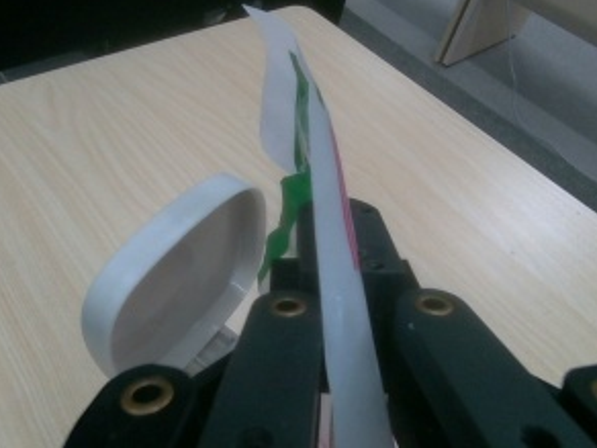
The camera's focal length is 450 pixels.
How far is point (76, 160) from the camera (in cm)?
36.2
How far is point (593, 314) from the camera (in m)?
0.342
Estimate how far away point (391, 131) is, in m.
0.441
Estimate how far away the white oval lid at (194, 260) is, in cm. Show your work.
Real size ~ 6.9 cm
Endpoints: (101, 367), (257, 188)
Size in the image = sqrt((257 - 101)**2 + (367 - 188)**2) = 237 px
Depth = focal length * real size / size in the image = 450 * 6.9 / 237 = 13.1 cm
